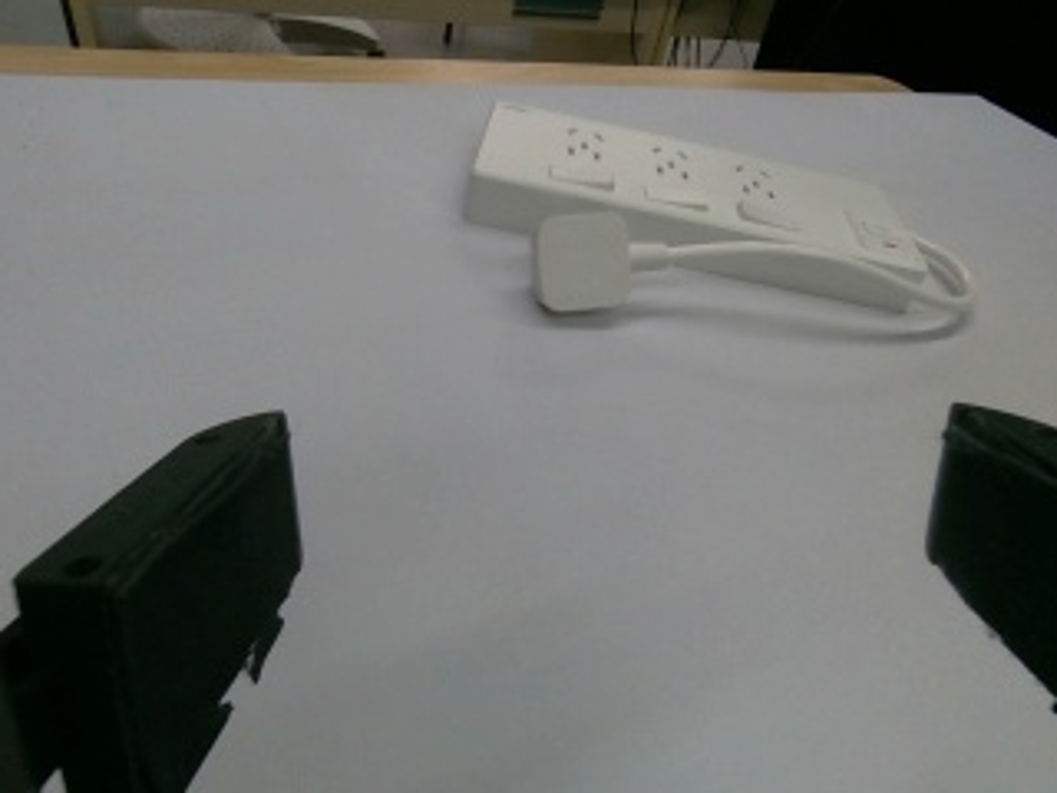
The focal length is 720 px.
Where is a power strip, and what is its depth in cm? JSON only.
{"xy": [559, 163], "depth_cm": 33.2}
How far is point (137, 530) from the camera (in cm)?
6.4
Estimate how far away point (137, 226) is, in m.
0.28
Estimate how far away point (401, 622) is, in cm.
18.0
